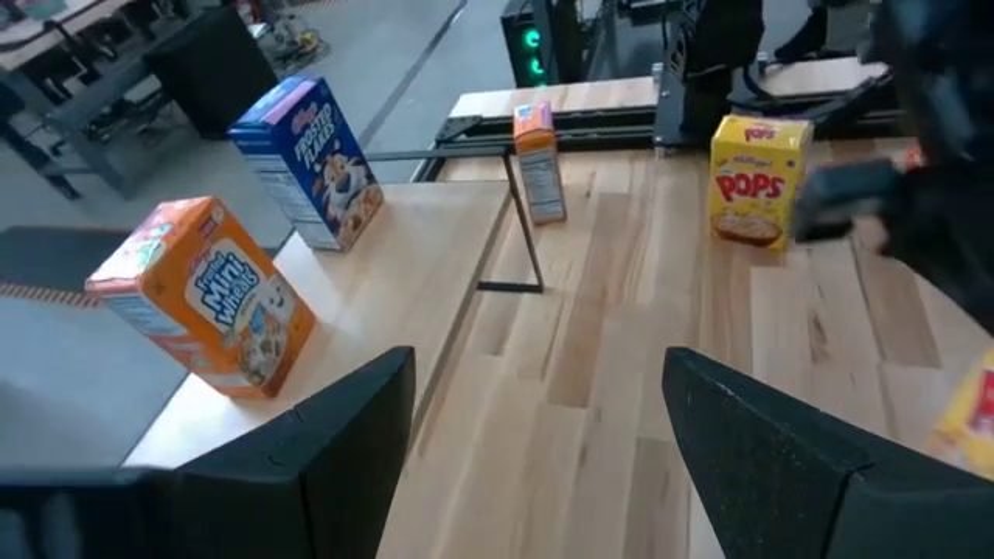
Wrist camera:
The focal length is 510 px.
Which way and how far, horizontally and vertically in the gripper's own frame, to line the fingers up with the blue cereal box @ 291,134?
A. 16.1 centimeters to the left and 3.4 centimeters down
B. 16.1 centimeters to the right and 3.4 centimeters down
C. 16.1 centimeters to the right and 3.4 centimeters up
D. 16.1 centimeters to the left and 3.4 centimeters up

D. 16.1 centimeters to the left and 3.4 centimeters up

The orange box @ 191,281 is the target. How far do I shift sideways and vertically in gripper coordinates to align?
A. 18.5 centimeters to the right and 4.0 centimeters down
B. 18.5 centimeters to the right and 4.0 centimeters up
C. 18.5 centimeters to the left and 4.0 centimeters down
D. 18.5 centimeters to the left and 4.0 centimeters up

C. 18.5 centimeters to the left and 4.0 centimeters down

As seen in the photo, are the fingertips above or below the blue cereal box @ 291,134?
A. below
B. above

A. below

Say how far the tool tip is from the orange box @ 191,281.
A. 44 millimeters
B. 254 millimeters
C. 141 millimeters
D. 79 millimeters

B. 254 millimeters

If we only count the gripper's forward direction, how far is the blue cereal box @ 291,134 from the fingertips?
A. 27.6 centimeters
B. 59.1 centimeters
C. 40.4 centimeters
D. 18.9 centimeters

A. 27.6 centimeters

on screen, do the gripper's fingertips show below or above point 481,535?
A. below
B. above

B. above

